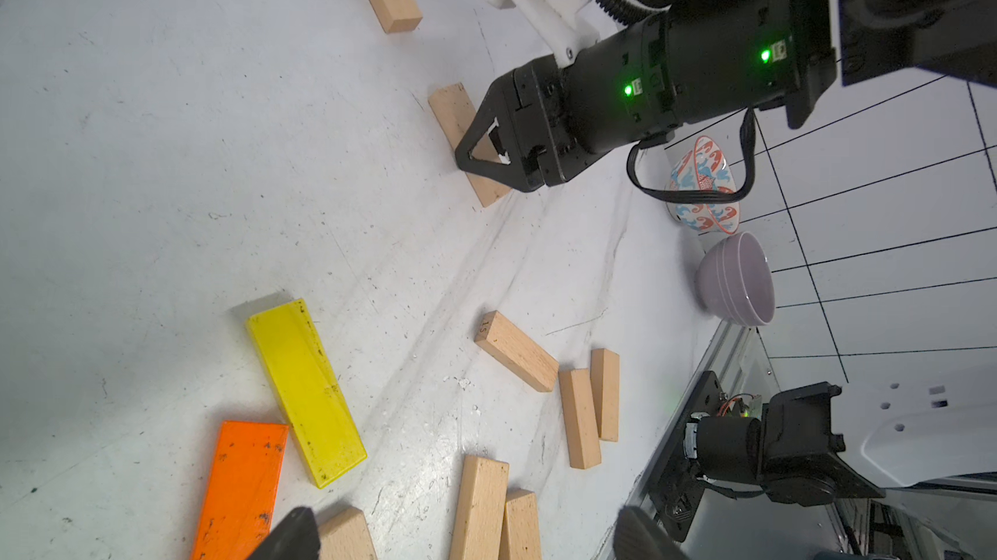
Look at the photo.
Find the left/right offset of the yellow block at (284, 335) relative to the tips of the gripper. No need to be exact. My estimate is 3 inches to the left.
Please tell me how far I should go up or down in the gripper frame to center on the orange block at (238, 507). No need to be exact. Shift 3 inches down.
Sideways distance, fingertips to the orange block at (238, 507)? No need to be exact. About 4 inches to the left, I think.
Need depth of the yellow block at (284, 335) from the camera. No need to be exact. Approximately 8 inches.
